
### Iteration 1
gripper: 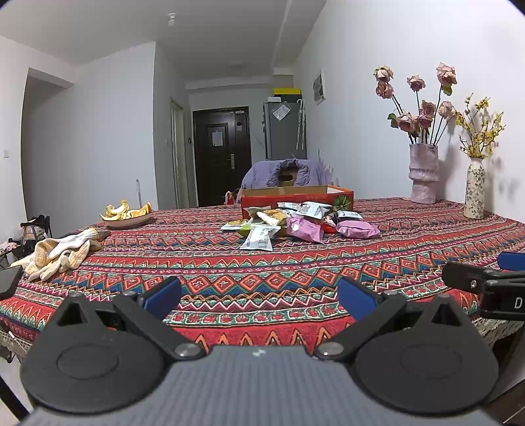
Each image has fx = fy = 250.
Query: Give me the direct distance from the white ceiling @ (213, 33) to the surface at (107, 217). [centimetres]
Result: Straight line: 300.1 centimeters.
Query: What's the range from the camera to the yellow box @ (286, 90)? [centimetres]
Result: Around 320.9 centimeters.
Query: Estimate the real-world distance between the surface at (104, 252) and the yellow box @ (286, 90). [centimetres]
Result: Approximately 343.9 centimeters.
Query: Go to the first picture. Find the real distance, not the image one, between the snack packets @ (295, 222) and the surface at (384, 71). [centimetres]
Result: 70.5 centimeters

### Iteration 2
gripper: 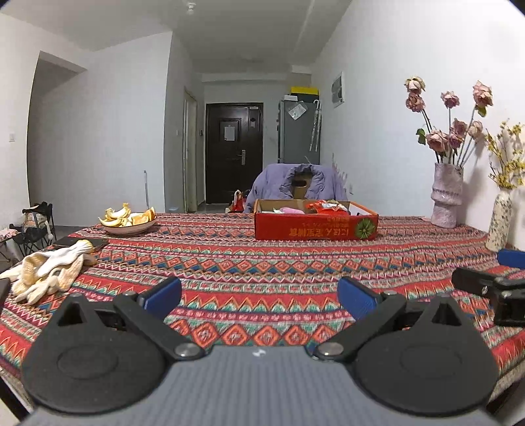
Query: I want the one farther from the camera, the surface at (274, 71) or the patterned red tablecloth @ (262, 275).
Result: It's the surface at (274, 71).
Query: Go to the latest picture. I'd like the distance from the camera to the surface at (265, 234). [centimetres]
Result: It's about 60.3 centimeters away.
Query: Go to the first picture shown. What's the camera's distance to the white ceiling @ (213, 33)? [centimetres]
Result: Depth: 246.6 centimeters.
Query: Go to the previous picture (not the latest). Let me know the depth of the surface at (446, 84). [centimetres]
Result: 53.0 centimeters or so.
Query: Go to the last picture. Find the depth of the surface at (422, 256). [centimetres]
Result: It's 46.9 centimeters away.
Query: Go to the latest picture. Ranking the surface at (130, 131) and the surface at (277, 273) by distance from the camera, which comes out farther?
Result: It would be the surface at (130, 131).
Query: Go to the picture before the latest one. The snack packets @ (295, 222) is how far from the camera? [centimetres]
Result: Somewhere near 48.5 centimeters.
